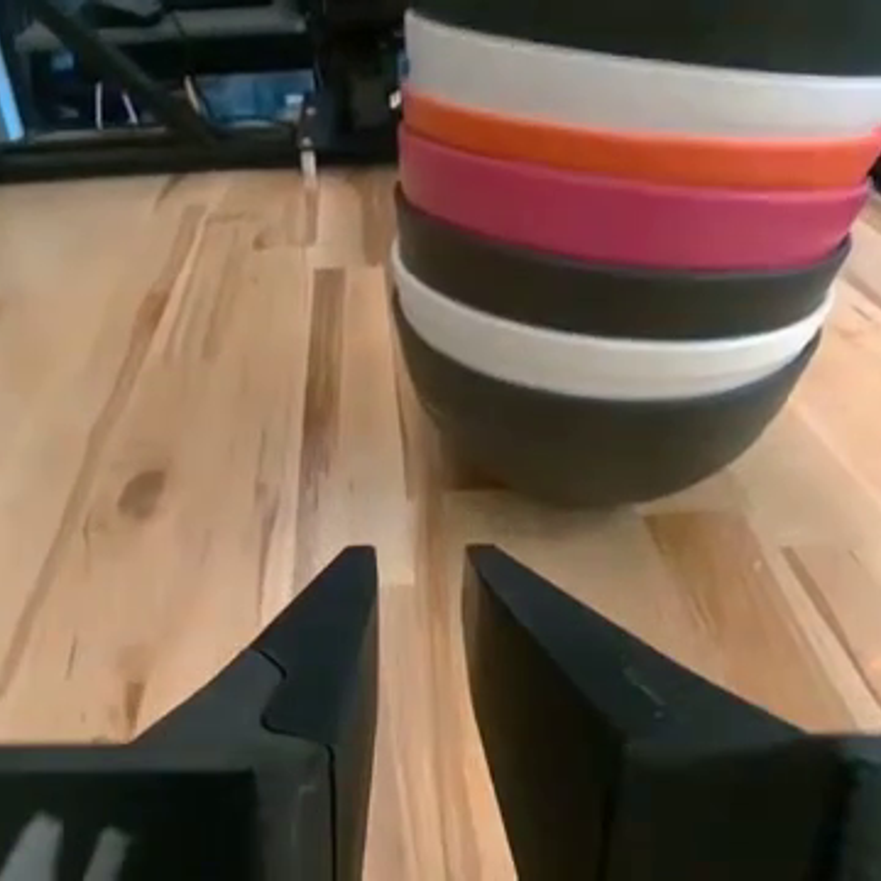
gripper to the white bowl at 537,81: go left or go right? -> Right.
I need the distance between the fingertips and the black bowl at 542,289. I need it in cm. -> Around 13.6cm.
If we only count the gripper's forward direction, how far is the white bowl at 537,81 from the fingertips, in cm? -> Around 12.2cm.
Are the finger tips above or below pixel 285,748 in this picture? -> Above.
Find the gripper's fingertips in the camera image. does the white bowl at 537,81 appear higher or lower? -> Higher.
